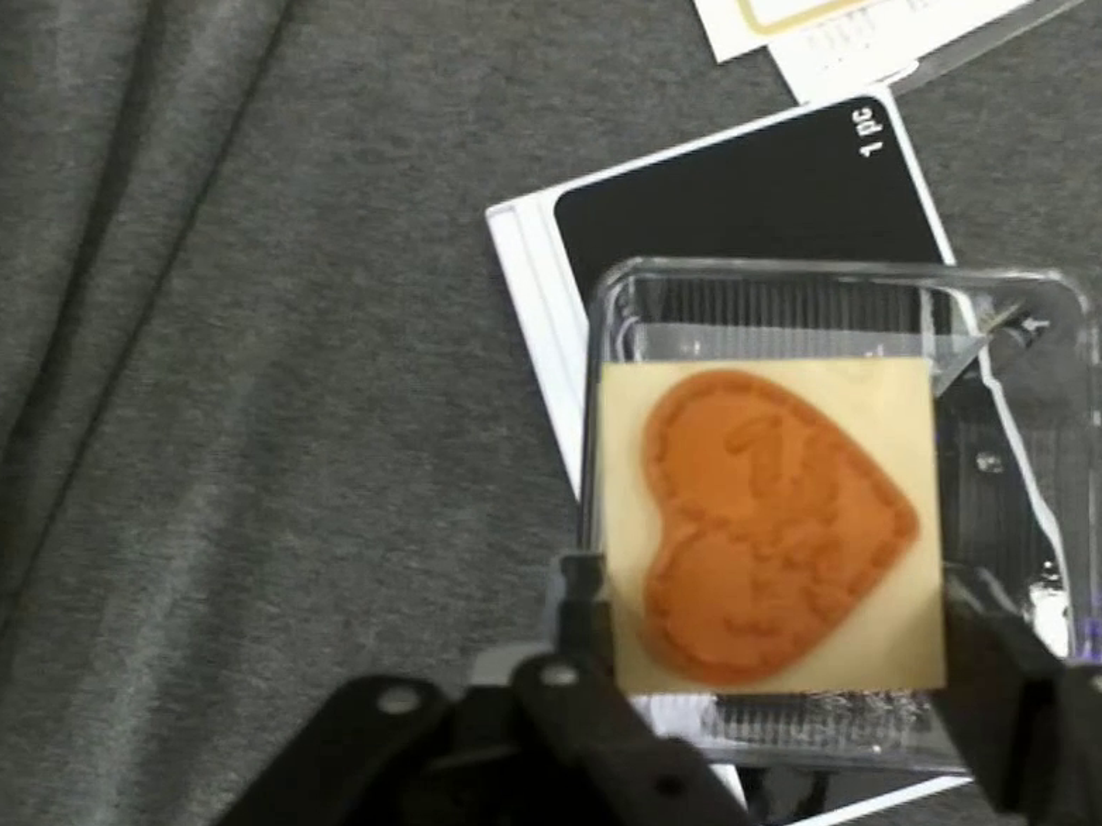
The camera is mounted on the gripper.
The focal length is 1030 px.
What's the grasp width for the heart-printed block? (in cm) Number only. 4.1
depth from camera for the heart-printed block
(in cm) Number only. 16.0
